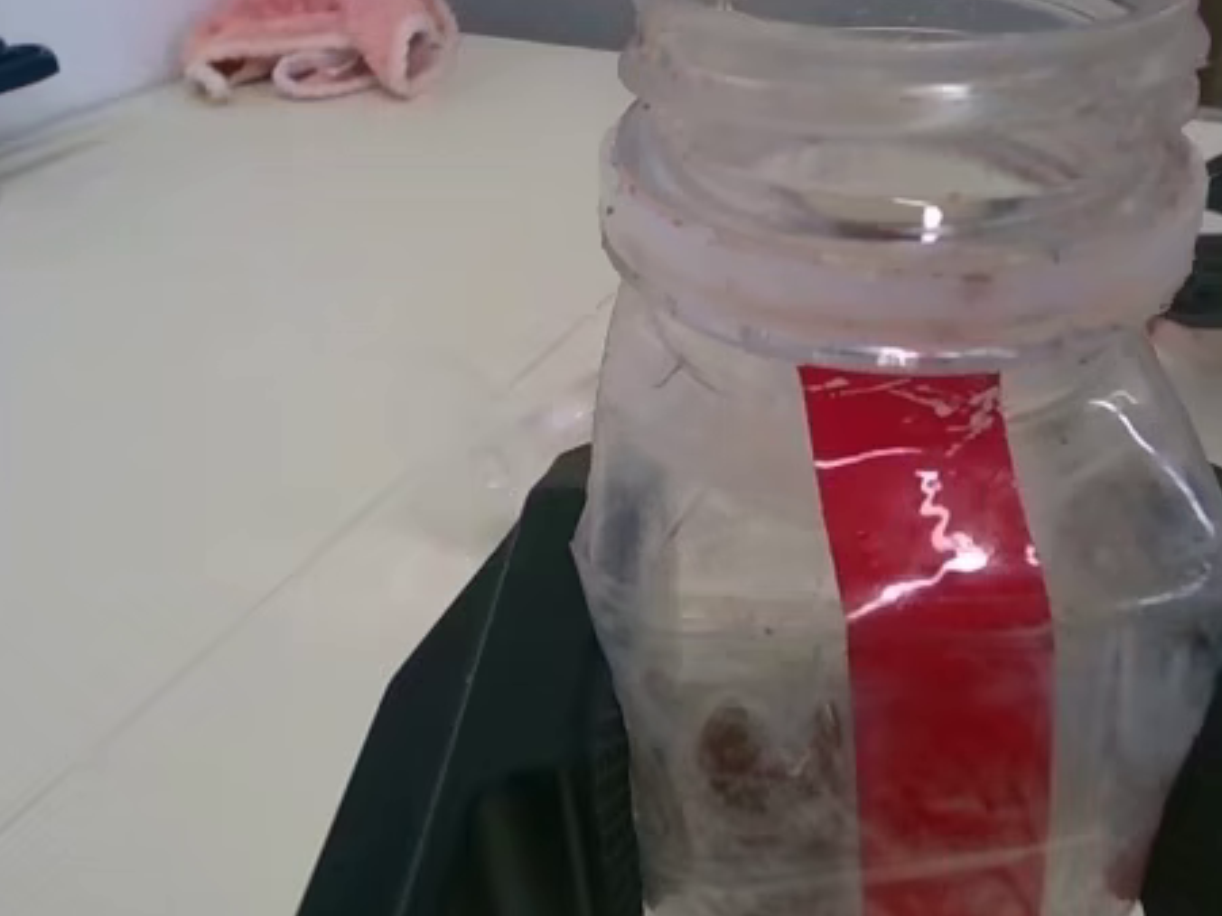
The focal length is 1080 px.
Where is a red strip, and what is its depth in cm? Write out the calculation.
Pixel: (941, 581)
Opposite edges: (853, 694), (1052, 673)
Apparent size = √((1052 - 853)² + (694 - 673)²) = 200 px
Physical size ≈ 1.1 cm
Distance = focal length · physical size / apparent size = 1080 · 1.1 / 200 = 5.9 cm
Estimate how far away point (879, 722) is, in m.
0.060
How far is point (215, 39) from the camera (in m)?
0.649
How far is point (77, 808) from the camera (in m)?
0.222
